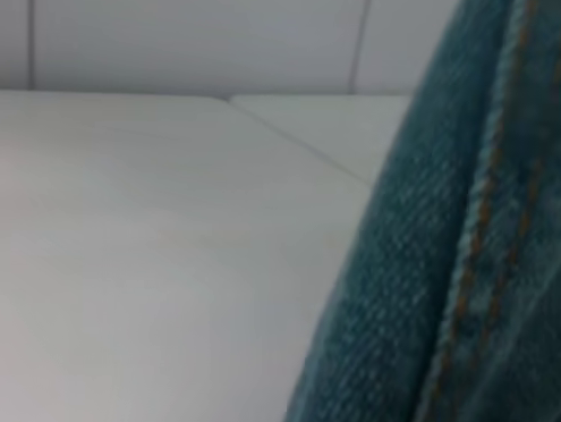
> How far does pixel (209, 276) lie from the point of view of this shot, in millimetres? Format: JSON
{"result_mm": 368}
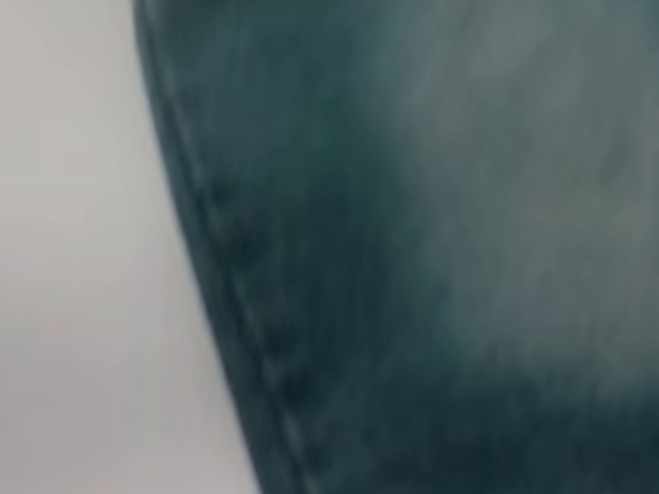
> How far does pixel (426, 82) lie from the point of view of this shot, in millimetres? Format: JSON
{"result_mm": 320}
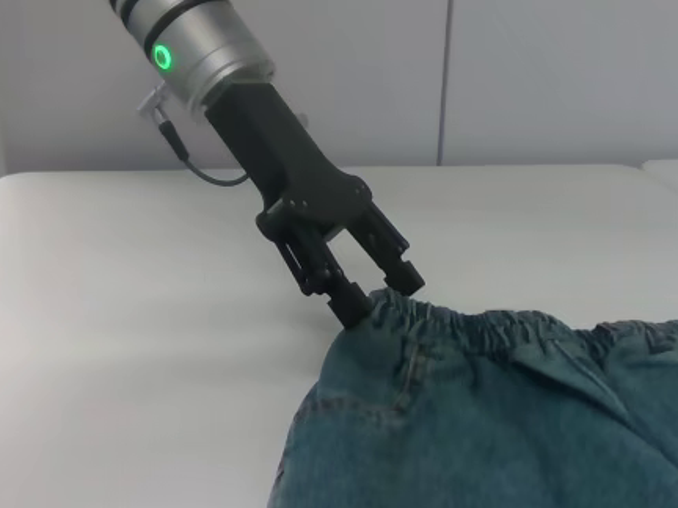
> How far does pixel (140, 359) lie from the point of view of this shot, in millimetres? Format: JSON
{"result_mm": 532}
